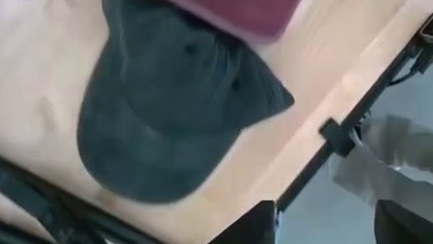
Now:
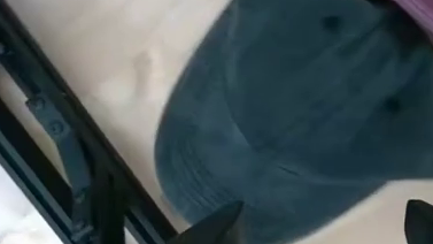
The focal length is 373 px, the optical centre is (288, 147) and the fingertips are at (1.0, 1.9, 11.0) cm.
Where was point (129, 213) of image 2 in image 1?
[86, 216]
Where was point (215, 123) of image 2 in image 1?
[131, 131]
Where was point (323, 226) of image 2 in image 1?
[215, 168]
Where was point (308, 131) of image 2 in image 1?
[198, 116]
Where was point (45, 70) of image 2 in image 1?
out of view
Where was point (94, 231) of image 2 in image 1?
[76, 233]
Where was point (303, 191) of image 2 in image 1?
[202, 152]
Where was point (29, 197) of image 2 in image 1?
out of view
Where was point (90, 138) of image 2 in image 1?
[25, 176]
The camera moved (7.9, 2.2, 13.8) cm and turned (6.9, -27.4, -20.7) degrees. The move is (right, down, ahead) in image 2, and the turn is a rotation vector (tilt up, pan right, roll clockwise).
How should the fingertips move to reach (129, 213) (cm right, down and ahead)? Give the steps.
Match in image 1: (86, 216)
Lens distortion: small
Without the rotation = (86, 216) rotated by (-6.9, 27.4, 20.7) degrees = (259, 213)
Disparity in x = 259 − 129 = 130 px
Pixels from centre = 259 − 288 = -29 px
Depth = (focal length × move right − pixels from centre × move ahead) / disparity = (373 × 7.9 − (-29) × 13.8) / 130 = (2946.7 − (-400.2)) / 130 = 3346.9 / 130 = 25.7 cm
Right of the camera = (x − centre x) × depth / focal length = (129 − 288) × 25.7 / 373 = -11.0 cm
Down from the camera = (y − centre y) × depth / focal length = (213 − 147) × 25.7 / 373 = 4.5 cm
Offset = (right, down, depth) − fingertips = (-11.0, 4.5, 25.7) − (1.0, 1.9, 11.0) = (-12.0, 2.6, 14.7) cm
If I closed now, would that point be between the fingertips? no
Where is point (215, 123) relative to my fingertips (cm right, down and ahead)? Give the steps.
Match in image 1: (131, 131)
Lens distortion: small
Without the rotation = (131, 131) rotated by (-6.9, 27.4, 20.7) degrees = (321, 156)
Disparity in x = 321 − 215 = 106 px
Pixels from centre = 321 − 288 = 33 px
Depth = (focal length × move right − pixels from centre × move ahead) / disparity = (373 × 7.9 − 33 × 13.8) / 106 = (2946.7 − 455.4) / 106 = 2491.3 / 106 = 23.5 cm
Right of the camera = (x − centre x) × depth / focal length = (215 − 288) × 23.5 / 373 = -4.6 cm
Down from the camera = (y − centre y) × depth / focal length = (123 − 147) × 23.5 / 373 = -1.5 cm
Offset = (right, down, depth) − fingertips = (-4.6, -1.5, 23.5) − (1.0, 1.9, 11.0) = (-5.6, -3.4, 12.5) cm
If I closed now, would that point be between the fingertips? no
